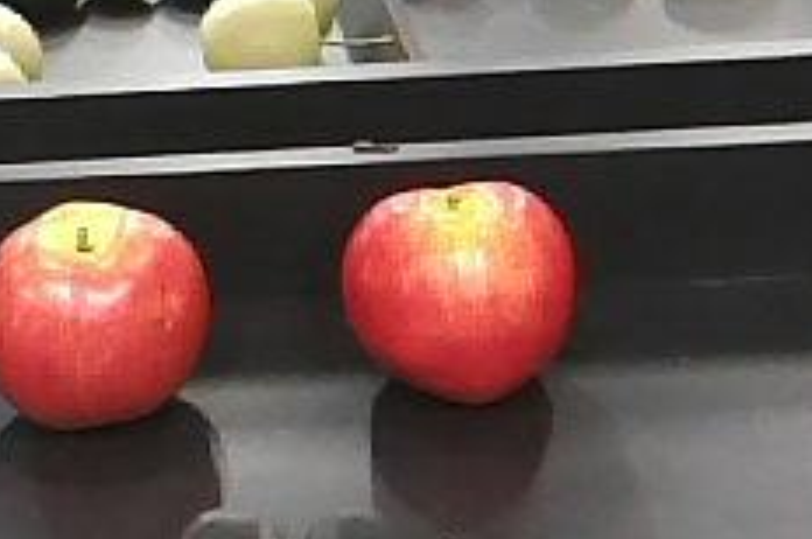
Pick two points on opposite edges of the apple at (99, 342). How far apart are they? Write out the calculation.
Actual size ≈ 9.5 cm
Edge pixels: (64, 203), (119, 421)
Size in pixels = √((119 − 64)² + (421 − 203)²) = 225 px
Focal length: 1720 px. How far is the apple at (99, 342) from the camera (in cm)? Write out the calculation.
Depth = focal length × actual size ÷ size in pixels = 1720 × 9.5 ÷ 225 = 72.6 cm
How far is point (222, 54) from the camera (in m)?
1.049
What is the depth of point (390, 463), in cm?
68.5
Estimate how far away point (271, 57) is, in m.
1.035
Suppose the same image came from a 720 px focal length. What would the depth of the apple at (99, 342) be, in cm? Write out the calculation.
Depth = focal length × actual size ÷ size in pixels = 720 × 9.5 ÷ 225 = 30.4 cm
